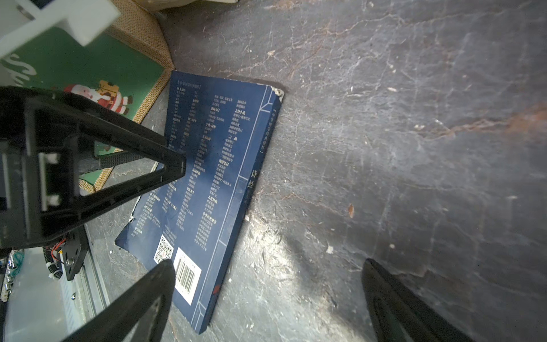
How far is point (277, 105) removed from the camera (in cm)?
14.2

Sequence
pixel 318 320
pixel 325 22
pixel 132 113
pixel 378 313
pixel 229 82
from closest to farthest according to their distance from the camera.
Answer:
pixel 378 313 → pixel 318 320 → pixel 325 22 → pixel 229 82 → pixel 132 113

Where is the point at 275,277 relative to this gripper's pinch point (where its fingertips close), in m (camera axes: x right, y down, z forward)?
(0.004, 0.020, 0.034)

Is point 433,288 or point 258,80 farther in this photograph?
point 258,80

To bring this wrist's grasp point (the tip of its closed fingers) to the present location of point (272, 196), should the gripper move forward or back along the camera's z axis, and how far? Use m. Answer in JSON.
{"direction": "forward", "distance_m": 0.044}

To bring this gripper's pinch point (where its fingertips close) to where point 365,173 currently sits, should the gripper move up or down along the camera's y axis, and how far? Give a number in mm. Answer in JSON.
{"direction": "up", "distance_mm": 46}

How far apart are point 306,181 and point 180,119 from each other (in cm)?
13.7

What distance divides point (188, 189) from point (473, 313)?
186 mm

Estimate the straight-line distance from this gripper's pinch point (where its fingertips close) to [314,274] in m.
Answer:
0.036

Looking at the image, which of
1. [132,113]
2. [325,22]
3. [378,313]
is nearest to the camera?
[378,313]

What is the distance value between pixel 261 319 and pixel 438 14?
19.9 centimetres

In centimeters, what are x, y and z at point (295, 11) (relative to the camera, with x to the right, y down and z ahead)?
(2.1, -11.3, 15.1)

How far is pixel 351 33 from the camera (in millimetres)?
124

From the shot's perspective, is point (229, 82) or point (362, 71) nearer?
point (362, 71)

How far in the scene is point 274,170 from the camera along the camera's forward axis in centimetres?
14.1

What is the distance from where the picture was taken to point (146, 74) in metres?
0.238

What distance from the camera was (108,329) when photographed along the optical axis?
0.062 meters

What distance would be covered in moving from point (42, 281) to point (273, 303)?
0.584 meters

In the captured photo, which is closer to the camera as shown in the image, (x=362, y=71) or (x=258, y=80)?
(x=362, y=71)

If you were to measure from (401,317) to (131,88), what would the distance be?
315 millimetres

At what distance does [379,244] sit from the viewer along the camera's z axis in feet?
0.330

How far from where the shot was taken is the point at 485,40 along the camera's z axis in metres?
0.089

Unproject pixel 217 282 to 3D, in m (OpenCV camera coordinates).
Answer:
(-0.040, 0.085, 0.148)

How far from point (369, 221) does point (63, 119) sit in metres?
0.162

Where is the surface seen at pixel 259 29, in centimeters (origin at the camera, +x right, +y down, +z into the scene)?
(-0.8, -11.2, 16.9)

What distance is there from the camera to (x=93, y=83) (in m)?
0.218

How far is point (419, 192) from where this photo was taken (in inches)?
3.73
